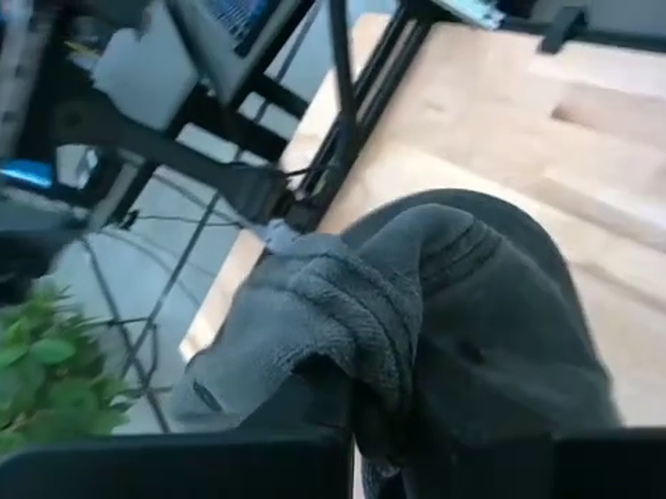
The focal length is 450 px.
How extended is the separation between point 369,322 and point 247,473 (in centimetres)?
4.4

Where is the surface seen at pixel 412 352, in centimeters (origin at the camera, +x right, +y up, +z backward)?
(1.4, -1.9, -8.1)

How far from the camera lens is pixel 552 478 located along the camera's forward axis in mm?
37

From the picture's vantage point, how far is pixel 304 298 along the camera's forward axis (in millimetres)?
79

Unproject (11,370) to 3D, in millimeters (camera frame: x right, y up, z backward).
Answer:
(-311, -117, -421)

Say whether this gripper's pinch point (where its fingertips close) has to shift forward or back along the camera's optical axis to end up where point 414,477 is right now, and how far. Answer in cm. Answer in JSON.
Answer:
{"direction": "back", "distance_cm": 3.3}

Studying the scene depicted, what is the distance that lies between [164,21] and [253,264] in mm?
682

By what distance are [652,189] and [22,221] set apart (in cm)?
51.4

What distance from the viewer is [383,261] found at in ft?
0.28

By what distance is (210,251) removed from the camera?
2.48 m

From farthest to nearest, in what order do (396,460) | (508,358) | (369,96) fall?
1. (369,96)
2. (508,358)
3. (396,460)

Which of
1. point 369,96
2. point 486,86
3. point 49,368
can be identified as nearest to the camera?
point 49,368

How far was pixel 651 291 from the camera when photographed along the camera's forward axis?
42.3 centimetres

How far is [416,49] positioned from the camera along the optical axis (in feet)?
2.28

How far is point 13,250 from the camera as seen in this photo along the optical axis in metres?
0.17

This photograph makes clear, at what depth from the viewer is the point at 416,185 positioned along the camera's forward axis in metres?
0.63

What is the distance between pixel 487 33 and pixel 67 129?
58.1 centimetres

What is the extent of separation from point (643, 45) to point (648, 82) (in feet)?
0.15

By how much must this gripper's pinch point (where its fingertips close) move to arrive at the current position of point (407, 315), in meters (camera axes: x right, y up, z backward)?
(0.006, 0.008, 0.029)

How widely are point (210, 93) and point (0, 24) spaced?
0.81 m

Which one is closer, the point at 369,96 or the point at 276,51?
the point at 369,96

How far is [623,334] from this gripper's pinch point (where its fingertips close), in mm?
421

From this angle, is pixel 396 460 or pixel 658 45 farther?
pixel 658 45

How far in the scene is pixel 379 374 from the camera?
76mm

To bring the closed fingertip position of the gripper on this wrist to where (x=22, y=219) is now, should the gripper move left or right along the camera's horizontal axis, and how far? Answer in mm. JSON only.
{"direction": "left", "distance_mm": 125}

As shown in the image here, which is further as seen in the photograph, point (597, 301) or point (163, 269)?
point (163, 269)

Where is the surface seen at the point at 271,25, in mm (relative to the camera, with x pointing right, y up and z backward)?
(-122, 440, -881)
